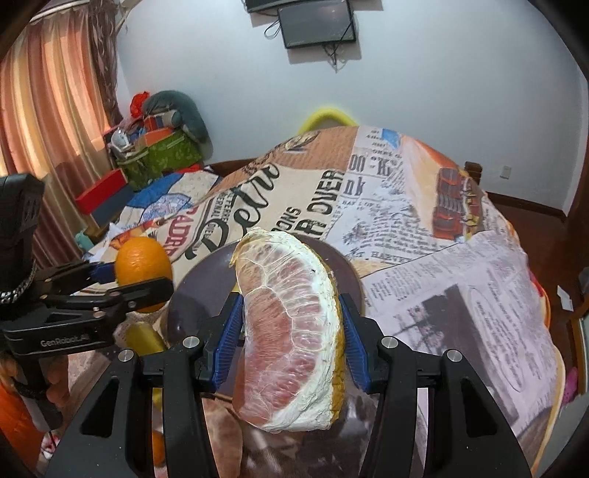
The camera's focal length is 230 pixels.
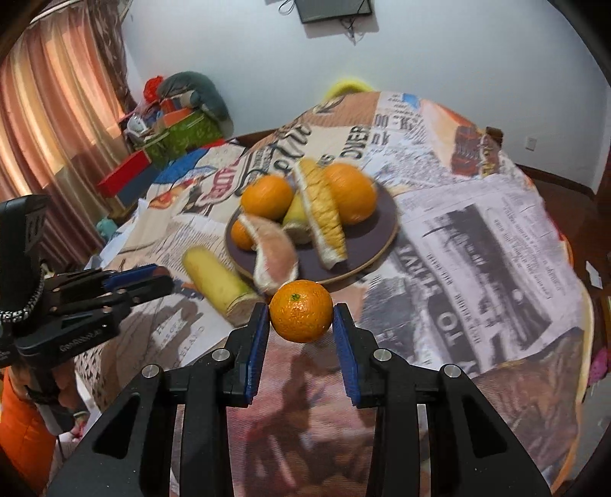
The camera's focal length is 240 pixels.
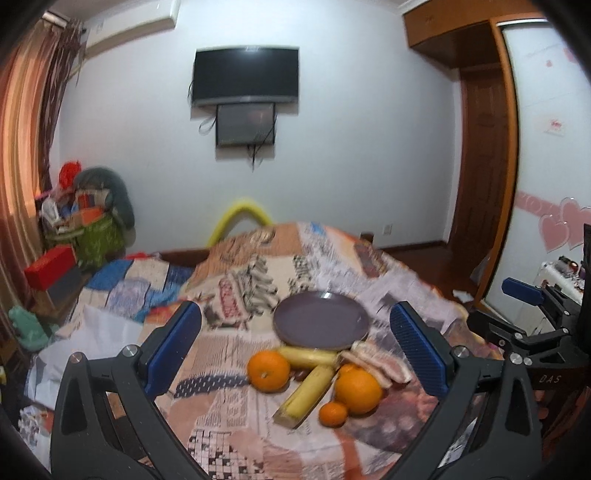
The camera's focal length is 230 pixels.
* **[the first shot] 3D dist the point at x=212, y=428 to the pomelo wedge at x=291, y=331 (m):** 0.10
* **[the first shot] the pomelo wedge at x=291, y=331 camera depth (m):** 0.09
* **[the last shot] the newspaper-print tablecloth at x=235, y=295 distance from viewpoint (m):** 0.51
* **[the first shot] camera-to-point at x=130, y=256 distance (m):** 0.14
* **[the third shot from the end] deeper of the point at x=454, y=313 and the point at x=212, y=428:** point at x=454, y=313
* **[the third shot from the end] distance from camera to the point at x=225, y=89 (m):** 1.23
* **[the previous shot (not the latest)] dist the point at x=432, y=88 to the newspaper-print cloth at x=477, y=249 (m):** 1.34
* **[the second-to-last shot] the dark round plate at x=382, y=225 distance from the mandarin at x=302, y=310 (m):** 0.15
